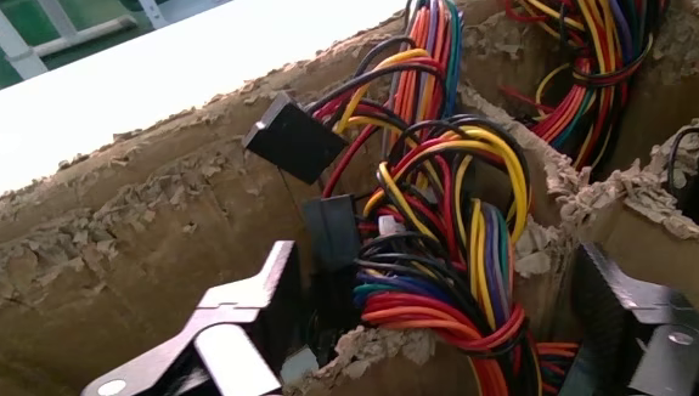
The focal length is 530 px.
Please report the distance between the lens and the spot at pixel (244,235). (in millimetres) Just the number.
192
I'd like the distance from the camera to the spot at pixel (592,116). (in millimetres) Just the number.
190
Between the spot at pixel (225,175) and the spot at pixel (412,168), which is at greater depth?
spot at pixel (225,175)
